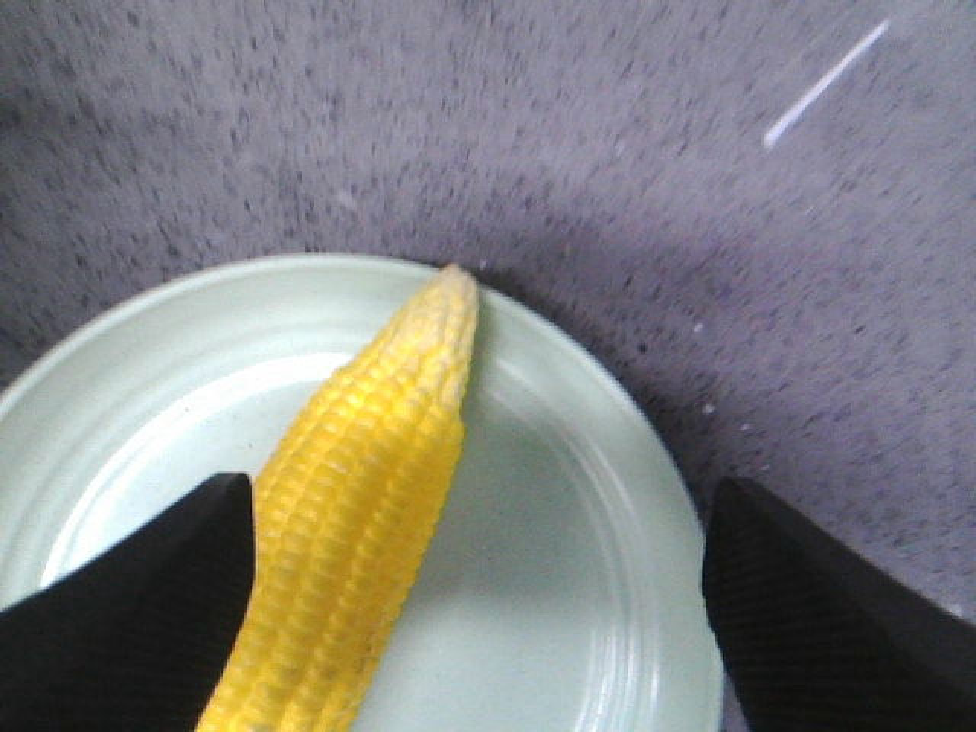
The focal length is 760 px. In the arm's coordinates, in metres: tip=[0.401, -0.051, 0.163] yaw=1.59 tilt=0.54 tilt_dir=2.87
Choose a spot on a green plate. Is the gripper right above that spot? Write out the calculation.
Green plate: at (554, 613)
Spot straight below the gripper: (440, 504)
Offset right in the picture: about 0.034 m
Offset up in the picture: about -0.030 m
Picture right, in the arm's axes = (cos(yaw), sin(yaw)) = (cos(1.59), sin(1.59)) = (-0.019, 1.000)
Picture up, in the arm's axes = (-sin(yaw), cos(yaw)) = (-1.000, -0.019)
Move = offset right * picture right + offset up * picture up = 0.034 * (-0.019, 1.000) + (-0.030) * (-1.000, -0.019) = (0.029, 0.035) m
Target = tip + move = (0.401, -0.051) + (0.029, 0.035) = (0.430, -0.016) m
Distance to move = sqrt(0.029^2 + 0.035^2) = 0.045 m
Lined up (within 0.02 m)? 0.045 >= 0.02, so no
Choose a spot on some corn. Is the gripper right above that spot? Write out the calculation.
Corn: at (351, 491)
Spot straight below the gripper: (440, 504)
Offset right in the picture: about -0.021 m
Offset up in the picture: about 0.003 m
Picture right, in the arm's axes = (cos(yaw), sin(yaw)) = (cos(1.59), sin(1.59)) = (-0.019, 1.000)
Picture up, in the arm's axes = (-sin(yaw), cos(yaw)) = (-1.000, -0.019)
Move = offset right * picture right + offset up * picture up = -0.021 * (-0.019, 1.000) + 0.003 * (-1.000, -0.019) = (-0.003, -0.021) m
Target = tip + move = (0.401, -0.051) + (-0.003, -0.021) = (0.398, -0.072) m
Distance to move = sqrt((-0.003)^2 + (-0.021)^2) = 0.021 m
Lined up (within 0.02 m)? 0.021 >= 0.02, so no
